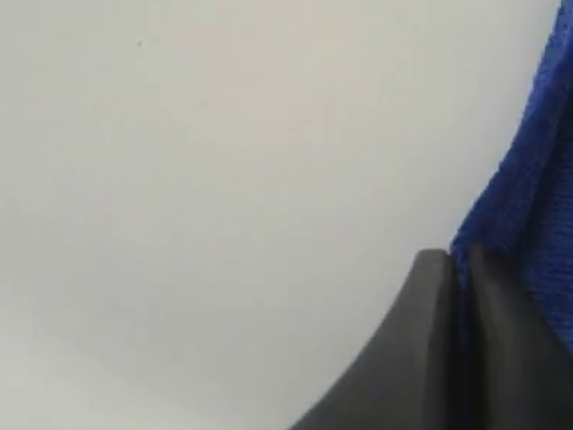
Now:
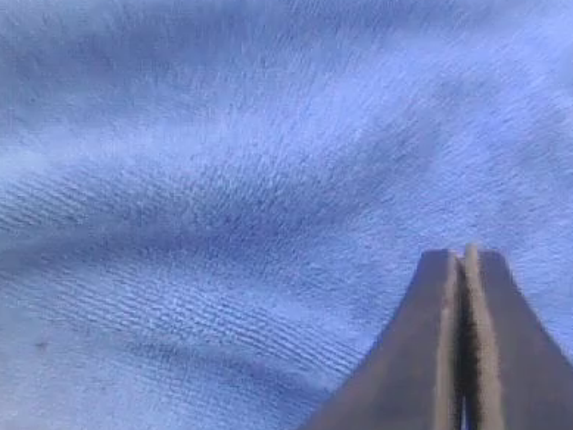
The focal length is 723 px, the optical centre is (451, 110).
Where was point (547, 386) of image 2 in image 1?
on the gripper
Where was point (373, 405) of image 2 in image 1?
on the gripper
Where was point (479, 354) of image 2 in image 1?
on the gripper
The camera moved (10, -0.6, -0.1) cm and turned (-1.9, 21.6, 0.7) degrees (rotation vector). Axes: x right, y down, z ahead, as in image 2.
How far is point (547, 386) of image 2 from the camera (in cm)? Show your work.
In image 1: it moves with the camera, so can't triangulate
Depth by eye ≈ 7.7 cm
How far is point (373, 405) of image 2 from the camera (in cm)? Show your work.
In image 1: it moves with the camera, so can't triangulate
Depth by eye ≈ 7.4 cm
